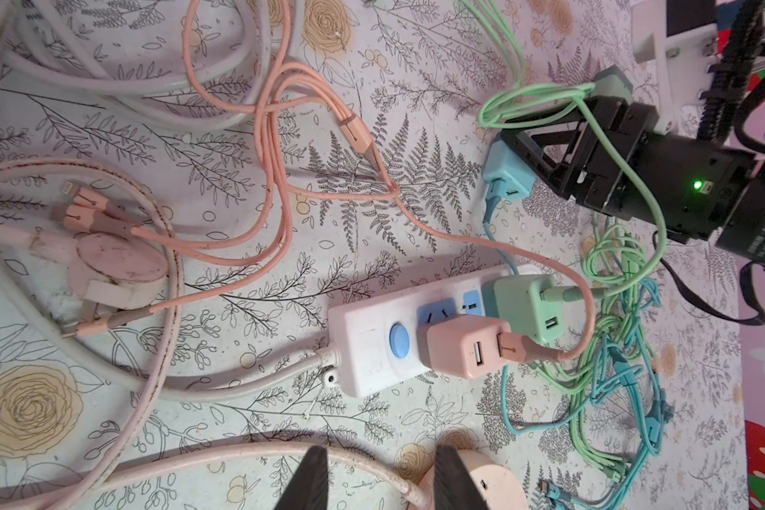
| range to the white power strip at (374, 337) from gripper tips | 134 millimeters. |
